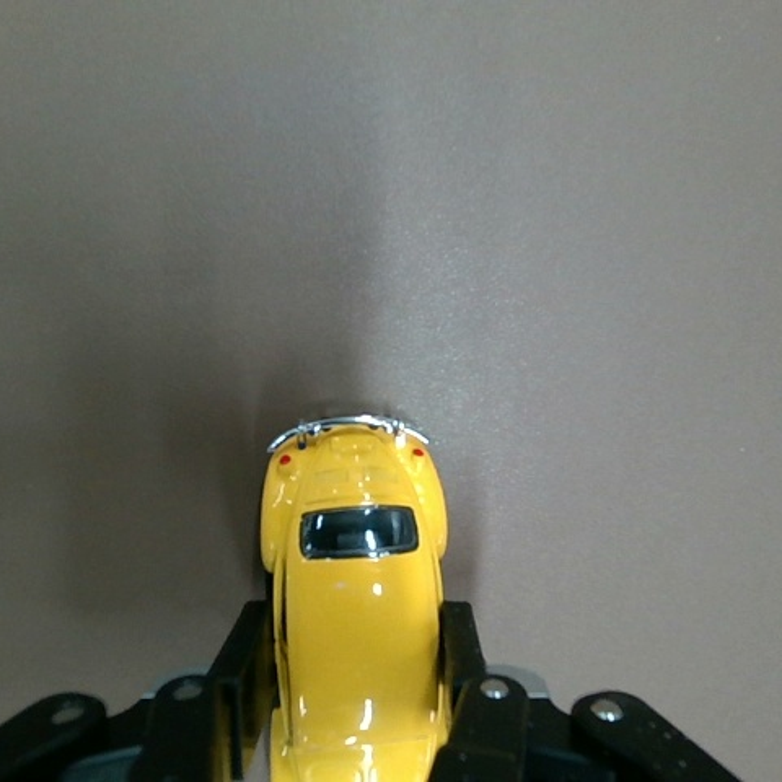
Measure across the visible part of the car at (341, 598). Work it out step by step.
Real size: about 3.8 cm
Edges: (272, 600), (443, 596)
Size in pixels = sqrt((443 - 272)^2 + (600 - 596)^2) = 171 px
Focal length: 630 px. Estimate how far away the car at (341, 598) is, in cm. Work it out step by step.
Depth = focal length * real size / size in pixels = 630 * 3.8 / 171 = 14.0 cm
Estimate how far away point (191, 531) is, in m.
0.153
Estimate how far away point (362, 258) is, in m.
0.151
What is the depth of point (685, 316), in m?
0.161
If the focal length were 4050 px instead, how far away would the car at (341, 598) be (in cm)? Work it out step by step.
Depth = focal length * real size / size in pixels = 4050 * 3.8 / 171 = 90.0 cm
